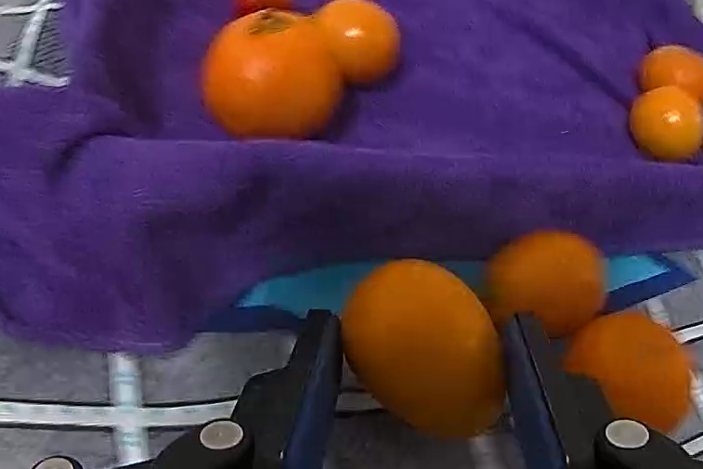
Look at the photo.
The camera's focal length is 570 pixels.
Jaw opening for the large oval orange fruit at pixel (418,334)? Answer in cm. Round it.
Looks like 3 centimeters.
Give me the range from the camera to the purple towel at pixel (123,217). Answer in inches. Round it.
Roughly 4 inches.
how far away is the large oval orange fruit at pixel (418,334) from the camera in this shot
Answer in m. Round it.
Somewhere near 0.11 meters.
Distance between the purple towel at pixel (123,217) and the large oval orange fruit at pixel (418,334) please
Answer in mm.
They're about 64 millimeters apart.
